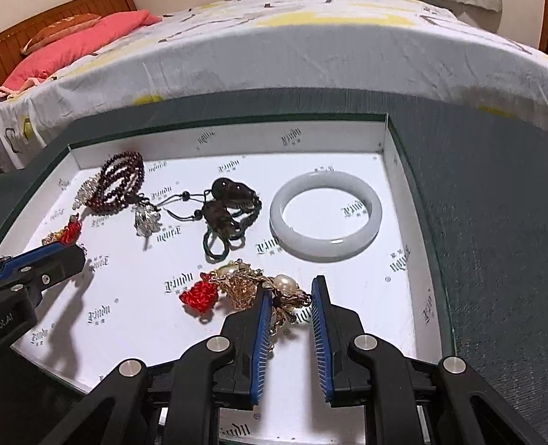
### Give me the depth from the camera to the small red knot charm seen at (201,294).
14.4 cm

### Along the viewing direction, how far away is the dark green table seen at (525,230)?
15.2 cm

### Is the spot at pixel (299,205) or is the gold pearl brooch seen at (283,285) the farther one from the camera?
the spot at pixel (299,205)

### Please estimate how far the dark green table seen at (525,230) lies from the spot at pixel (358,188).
13.4 cm

